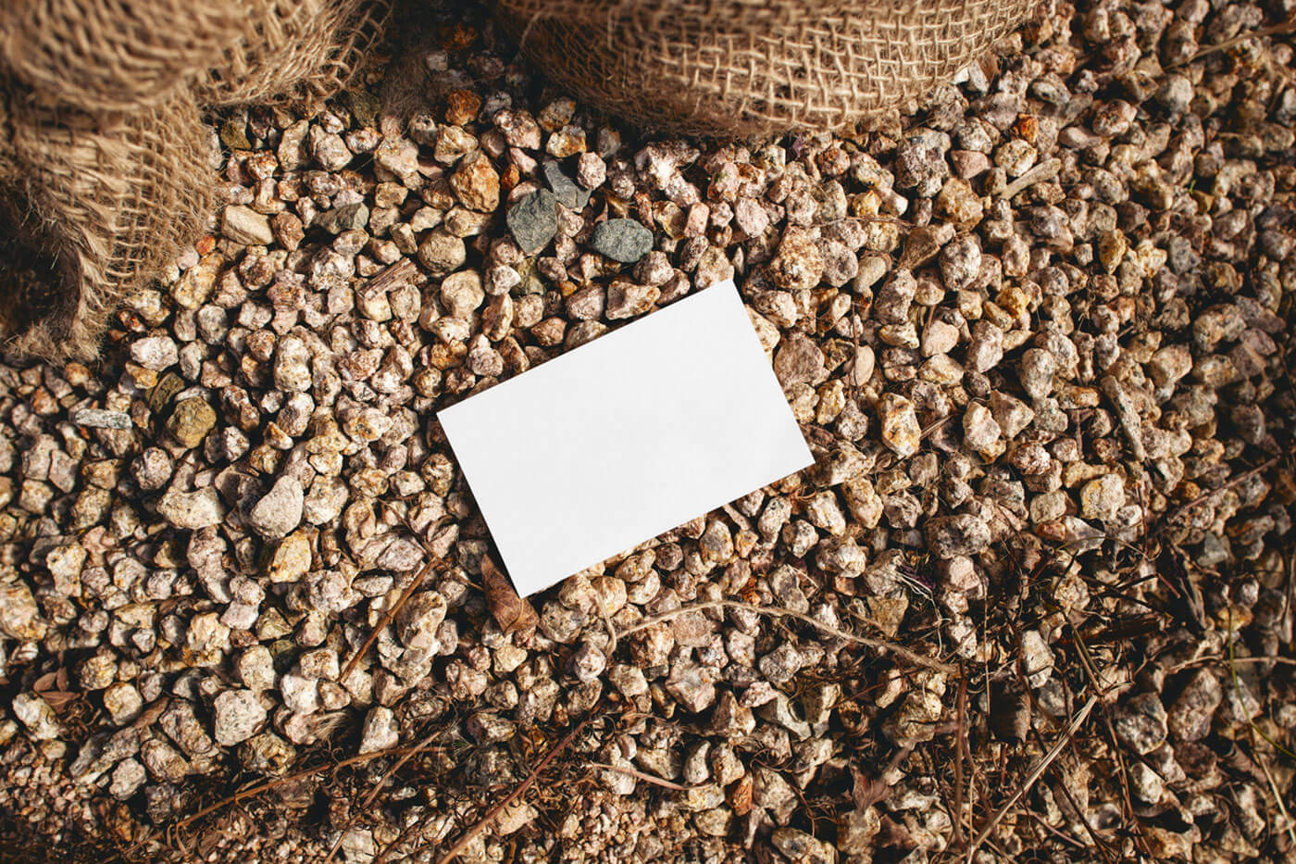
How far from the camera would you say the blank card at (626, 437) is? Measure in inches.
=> Around 9.5 in.
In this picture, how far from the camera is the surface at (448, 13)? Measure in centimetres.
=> That's 23.3 cm.
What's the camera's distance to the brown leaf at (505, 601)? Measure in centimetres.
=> Depth: 23.0 cm.
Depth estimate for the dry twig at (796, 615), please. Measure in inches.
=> Estimated at 9.3 in.
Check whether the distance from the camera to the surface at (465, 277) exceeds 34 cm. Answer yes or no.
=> no
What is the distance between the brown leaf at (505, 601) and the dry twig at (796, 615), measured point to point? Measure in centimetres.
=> About 7.8 cm, straight-line.
